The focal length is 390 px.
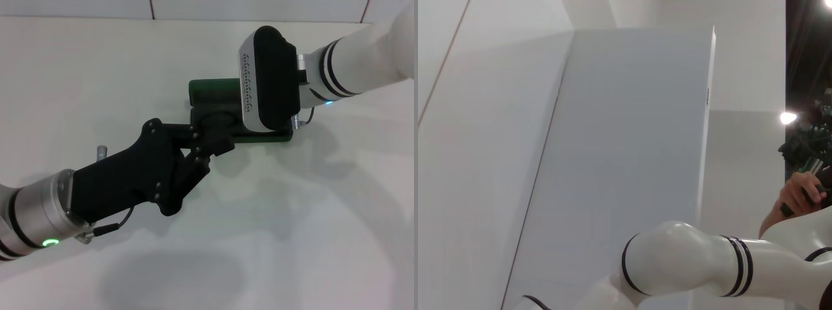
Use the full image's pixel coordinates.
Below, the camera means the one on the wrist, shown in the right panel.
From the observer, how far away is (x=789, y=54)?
145.68 inches

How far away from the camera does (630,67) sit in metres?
1.075

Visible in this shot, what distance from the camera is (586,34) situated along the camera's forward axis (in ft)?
3.772

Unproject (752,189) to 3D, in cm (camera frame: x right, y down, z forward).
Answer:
(58.1, 14.5, 174.3)

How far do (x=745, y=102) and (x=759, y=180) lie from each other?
409 mm

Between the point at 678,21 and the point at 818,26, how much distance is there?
179.0 cm

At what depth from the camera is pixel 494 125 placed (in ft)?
2.633

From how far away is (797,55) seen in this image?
3673mm

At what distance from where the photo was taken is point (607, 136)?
1.000 m

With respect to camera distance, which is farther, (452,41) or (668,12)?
(668,12)

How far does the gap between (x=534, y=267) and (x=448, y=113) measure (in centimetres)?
40.2

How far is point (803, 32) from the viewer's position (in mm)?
3430

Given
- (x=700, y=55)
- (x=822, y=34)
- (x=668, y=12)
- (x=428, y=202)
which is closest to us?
(x=428, y=202)

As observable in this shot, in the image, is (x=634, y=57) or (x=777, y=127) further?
(x=777, y=127)

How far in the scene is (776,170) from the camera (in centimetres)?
176.5

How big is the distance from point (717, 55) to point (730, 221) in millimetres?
899

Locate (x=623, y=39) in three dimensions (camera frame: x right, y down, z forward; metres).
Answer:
(0.009, -0.332, 1.118)
